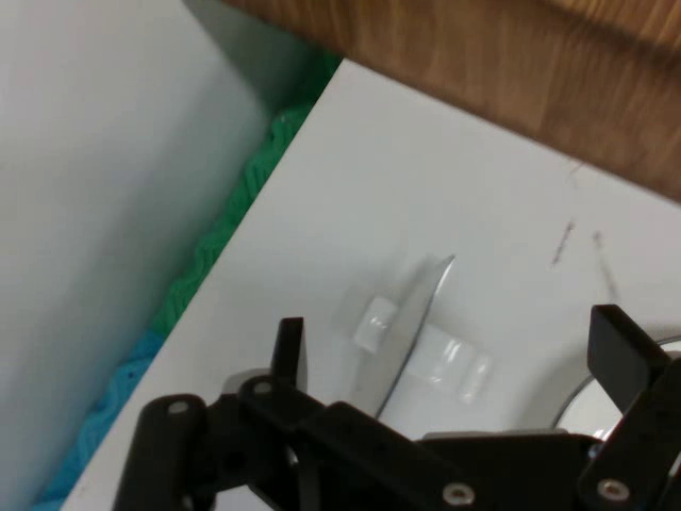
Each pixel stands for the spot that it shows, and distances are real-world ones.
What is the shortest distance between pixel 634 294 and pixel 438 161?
0.459 feet

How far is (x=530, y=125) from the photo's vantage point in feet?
1.237

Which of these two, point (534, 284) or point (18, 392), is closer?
point (534, 284)

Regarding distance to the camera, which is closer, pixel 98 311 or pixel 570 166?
pixel 570 166

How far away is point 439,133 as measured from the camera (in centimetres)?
41.5

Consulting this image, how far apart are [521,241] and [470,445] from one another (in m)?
0.293

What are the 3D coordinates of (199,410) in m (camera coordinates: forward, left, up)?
(0.129, 0.028, -0.031)

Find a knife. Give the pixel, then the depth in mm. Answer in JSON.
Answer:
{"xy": [409, 319], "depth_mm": 387}

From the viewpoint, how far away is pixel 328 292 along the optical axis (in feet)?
1.315

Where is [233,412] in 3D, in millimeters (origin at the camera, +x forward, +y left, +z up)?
(137, 23, -33)

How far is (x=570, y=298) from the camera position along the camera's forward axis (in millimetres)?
378

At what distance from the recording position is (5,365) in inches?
19.15

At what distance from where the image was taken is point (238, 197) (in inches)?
25.41

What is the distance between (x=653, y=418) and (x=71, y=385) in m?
0.550

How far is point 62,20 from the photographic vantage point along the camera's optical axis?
1.307ft

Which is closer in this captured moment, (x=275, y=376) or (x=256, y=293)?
(x=275, y=376)

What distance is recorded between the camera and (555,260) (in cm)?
38.5

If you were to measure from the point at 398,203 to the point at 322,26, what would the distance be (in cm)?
11.9
